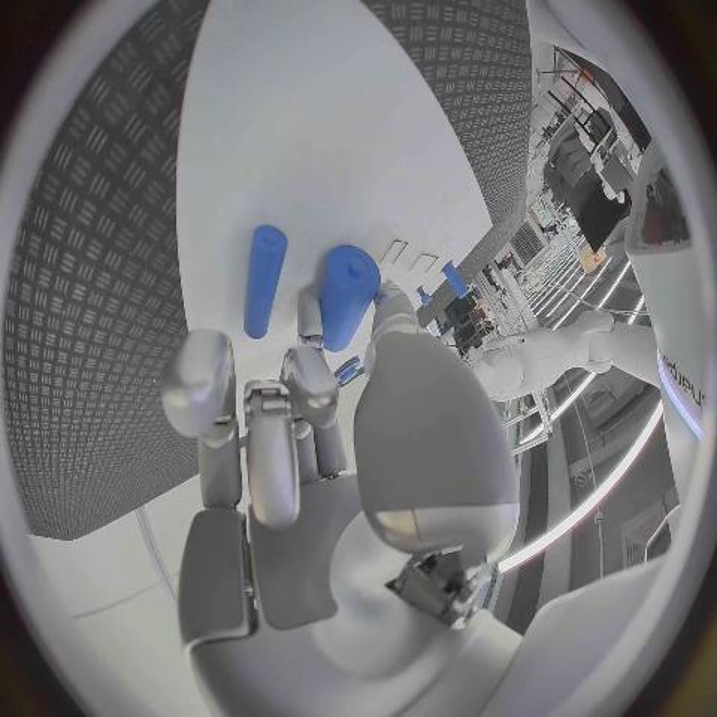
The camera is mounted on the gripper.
Query: Of the two, point (208, 300) and point (242, 348), which is closest to the camera?
Result: point (208, 300)
Query: Camera-to-point (233, 154) range?
Result: roughly 0.045 m
Query: Point (513, 372) and point (218, 320): which one is nearer to the camera?
Result: point (218, 320)
Query: Work out how far point (414, 150) is from the camera's viewpoint.
Result: roughly 0.082 m
Query: Now find how far point (513, 372) is from point (242, 348).
Result: roughly 0.476 m
Query: Tell me the distance from the camera to point (262, 242).
Result: roughly 0.067 m
